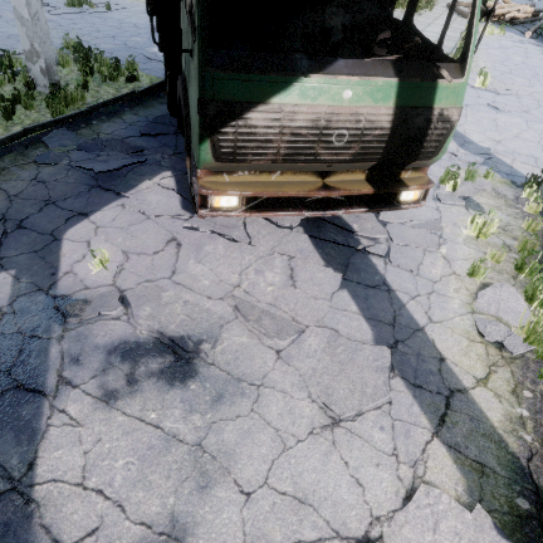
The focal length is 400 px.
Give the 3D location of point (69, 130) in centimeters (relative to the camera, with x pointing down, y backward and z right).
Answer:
(-280, -767, -398)

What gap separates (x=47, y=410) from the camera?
11.9 ft

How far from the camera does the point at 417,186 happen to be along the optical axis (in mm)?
4866

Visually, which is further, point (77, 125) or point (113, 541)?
point (77, 125)

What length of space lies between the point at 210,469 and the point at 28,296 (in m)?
2.88

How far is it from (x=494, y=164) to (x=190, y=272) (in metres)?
6.61

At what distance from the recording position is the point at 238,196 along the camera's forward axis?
441 cm

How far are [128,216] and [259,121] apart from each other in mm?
2917

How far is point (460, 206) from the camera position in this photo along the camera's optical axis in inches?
287

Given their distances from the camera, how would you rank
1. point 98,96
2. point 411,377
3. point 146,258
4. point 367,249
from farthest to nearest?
point 98,96 > point 367,249 > point 146,258 > point 411,377

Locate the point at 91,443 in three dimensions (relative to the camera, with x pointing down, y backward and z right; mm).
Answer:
(1461, -3484, -1552)

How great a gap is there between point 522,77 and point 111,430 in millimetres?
18324

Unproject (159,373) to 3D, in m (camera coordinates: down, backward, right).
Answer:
(1.01, -4.05, -1.13)

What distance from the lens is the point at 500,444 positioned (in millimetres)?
3992

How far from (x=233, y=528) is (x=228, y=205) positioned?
3.00 m

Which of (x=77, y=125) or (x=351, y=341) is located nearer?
(x=351, y=341)

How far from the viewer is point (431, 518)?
133 inches

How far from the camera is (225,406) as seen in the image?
3.89 m

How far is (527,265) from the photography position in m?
5.90

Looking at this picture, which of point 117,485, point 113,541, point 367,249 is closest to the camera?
point 113,541

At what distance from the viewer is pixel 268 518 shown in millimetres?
3260

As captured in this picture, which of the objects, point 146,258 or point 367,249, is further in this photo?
point 367,249

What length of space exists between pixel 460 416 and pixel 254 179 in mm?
3252
